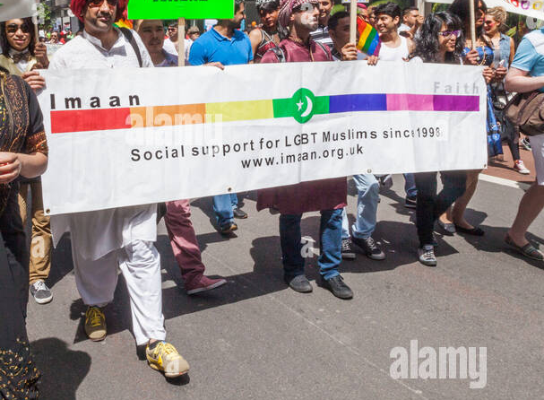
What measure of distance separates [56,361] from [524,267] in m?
3.47

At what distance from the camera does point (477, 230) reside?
634cm

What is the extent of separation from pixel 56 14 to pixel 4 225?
2312 inches

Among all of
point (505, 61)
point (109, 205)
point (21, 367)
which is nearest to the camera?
point (21, 367)

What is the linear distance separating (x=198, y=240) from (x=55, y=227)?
2137 millimetres

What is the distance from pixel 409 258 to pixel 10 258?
3.67 meters

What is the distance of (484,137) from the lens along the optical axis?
18.1ft

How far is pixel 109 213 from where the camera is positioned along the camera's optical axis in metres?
3.93

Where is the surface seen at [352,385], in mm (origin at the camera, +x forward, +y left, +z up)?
(3615, -390, -925)

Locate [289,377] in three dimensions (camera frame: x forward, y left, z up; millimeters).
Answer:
(3678, -77, -912)

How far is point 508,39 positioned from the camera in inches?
345

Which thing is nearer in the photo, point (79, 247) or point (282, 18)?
point (79, 247)

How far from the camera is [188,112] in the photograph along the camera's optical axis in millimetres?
4144

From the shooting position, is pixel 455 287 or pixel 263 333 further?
pixel 455 287

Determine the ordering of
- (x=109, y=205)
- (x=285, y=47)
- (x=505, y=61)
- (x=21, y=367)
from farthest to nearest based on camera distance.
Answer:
(x=505, y=61) > (x=285, y=47) > (x=109, y=205) > (x=21, y=367)

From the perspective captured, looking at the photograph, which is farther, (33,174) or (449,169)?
(449,169)

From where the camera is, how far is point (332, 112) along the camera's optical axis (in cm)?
475

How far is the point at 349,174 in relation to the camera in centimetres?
487

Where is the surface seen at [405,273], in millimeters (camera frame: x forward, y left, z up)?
(5320, -958, -532)

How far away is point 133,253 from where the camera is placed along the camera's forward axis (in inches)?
148

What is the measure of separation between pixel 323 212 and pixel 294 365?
4.55ft

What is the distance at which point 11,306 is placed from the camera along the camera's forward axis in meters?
2.61

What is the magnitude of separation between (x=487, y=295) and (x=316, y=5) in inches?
88.4
